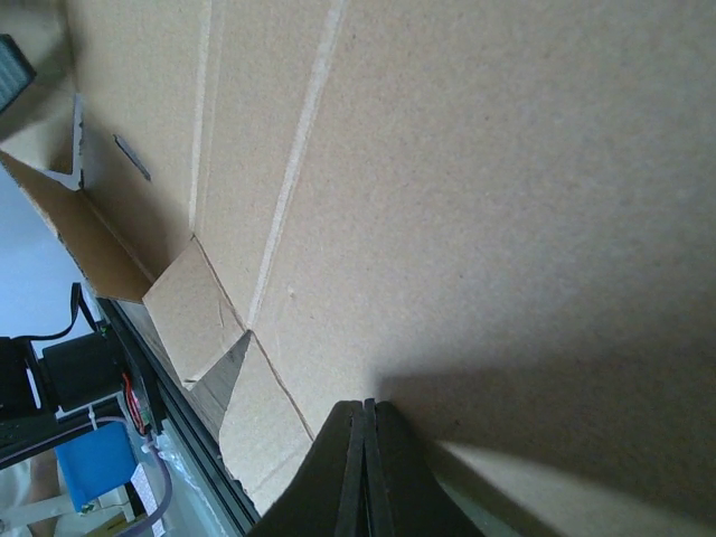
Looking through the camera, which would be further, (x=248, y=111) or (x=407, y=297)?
(x=248, y=111)

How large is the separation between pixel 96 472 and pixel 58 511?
1.113 ft

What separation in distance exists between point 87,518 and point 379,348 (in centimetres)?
149.3

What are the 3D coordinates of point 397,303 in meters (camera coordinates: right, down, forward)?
(0.008, 0.006, 0.081)

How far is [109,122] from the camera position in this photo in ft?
0.662

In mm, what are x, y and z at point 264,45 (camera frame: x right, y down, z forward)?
(-19, -46, 89)

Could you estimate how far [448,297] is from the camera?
7.0 cm

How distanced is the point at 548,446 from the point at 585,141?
43 millimetres

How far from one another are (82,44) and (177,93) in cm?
10.0

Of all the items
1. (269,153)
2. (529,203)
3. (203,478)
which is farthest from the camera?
(203,478)

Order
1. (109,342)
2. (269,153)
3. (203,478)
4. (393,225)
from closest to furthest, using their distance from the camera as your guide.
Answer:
1. (393,225)
2. (269,153)
3. (203,478)
4. (109,342)

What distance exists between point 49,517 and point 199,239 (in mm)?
1350

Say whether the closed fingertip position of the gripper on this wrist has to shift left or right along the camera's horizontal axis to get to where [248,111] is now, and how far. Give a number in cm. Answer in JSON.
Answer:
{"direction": "left", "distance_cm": 2.7}

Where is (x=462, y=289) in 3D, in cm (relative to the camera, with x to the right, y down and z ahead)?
(1.6, 0.3, 6.7)

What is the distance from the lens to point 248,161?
0.110m

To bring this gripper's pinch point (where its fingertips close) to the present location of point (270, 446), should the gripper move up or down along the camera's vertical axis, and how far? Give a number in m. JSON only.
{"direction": "down", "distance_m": 0.027}

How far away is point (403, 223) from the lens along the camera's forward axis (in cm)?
7.3

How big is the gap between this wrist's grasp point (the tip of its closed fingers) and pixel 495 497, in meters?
0.030

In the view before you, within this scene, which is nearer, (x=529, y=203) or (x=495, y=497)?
(x=529, y=203)

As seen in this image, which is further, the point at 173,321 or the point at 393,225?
the point at 173,321

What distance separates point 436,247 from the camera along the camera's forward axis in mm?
69

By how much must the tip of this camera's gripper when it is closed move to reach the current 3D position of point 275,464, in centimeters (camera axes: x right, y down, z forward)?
(-2.9, 3.3, 5.4)

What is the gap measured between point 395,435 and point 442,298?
0.025m

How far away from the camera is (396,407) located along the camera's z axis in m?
0.092

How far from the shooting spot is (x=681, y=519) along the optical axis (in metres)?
0.052

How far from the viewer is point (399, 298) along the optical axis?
8.0 cm

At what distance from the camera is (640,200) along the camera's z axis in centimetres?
4.5
